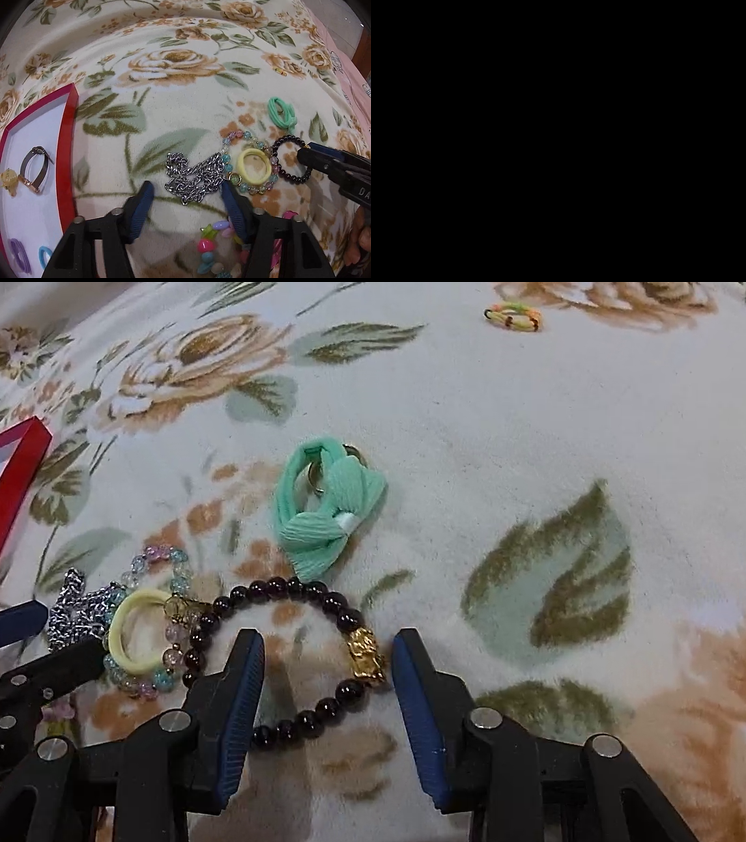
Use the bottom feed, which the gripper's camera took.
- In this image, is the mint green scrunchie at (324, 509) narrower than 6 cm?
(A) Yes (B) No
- (A) Yes
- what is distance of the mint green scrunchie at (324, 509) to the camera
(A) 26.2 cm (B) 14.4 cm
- (B) 14.4 cm
